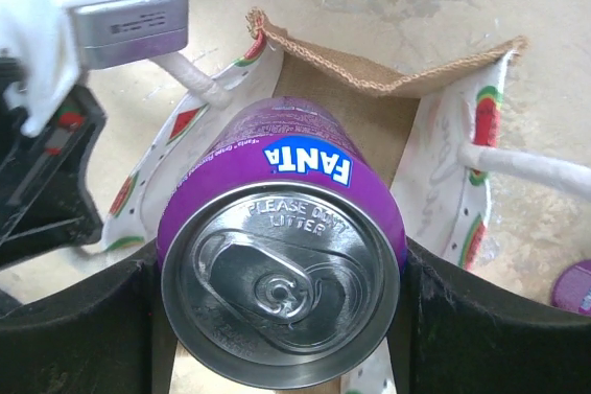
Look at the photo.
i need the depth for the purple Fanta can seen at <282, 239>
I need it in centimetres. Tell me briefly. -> Somewhere near 9.6 cm.
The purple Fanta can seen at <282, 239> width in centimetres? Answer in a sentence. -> It measures about 6.6 cm.
